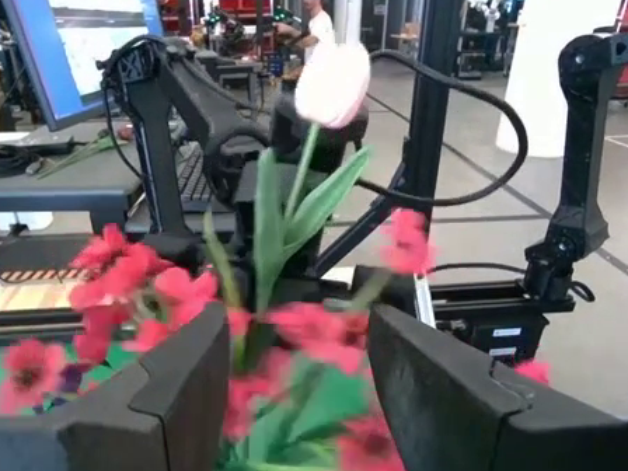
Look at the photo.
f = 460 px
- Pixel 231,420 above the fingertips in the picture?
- No.
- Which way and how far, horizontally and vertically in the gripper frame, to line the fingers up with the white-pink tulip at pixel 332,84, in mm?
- Move 35 mm right and 52 mm up.
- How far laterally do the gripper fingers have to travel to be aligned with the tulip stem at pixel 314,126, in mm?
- 24 mm right, more or less.
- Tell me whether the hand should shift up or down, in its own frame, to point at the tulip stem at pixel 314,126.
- It's up.
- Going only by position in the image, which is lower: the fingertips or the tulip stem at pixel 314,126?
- In the image, the fingertips appear lower than the tulip stem at pixel 314,126.
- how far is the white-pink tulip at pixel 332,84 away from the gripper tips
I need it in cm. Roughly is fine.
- About 22 cm straight-line.
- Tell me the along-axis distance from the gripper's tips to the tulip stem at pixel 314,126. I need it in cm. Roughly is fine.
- About 21 cm.
